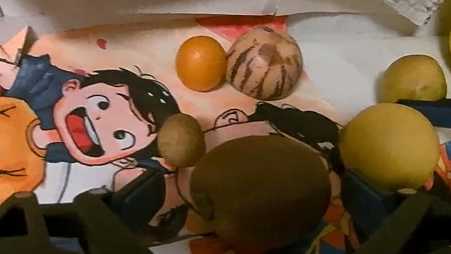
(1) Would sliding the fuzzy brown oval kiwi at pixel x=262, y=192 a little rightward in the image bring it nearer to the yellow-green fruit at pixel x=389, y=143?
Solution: yes
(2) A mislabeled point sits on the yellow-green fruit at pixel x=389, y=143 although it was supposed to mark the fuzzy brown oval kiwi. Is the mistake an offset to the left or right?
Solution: right
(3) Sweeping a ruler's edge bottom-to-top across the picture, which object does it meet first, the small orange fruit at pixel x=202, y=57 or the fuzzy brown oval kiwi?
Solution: the fuzzy brown oval kiwi
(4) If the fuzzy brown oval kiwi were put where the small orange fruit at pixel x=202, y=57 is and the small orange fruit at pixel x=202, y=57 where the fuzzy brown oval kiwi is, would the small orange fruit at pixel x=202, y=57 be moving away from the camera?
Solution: no
